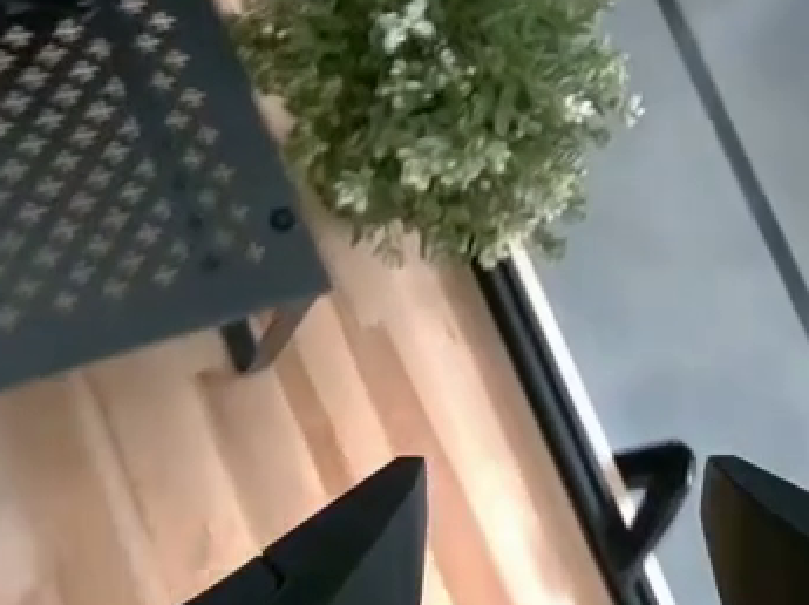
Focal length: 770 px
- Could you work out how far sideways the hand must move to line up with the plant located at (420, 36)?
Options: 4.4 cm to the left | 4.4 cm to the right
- 4.4 cm to the left
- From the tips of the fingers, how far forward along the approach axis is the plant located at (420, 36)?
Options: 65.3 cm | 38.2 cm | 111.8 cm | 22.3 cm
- 22.3 cm
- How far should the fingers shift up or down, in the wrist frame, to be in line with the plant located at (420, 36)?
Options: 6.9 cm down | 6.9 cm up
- 6.9 cm up
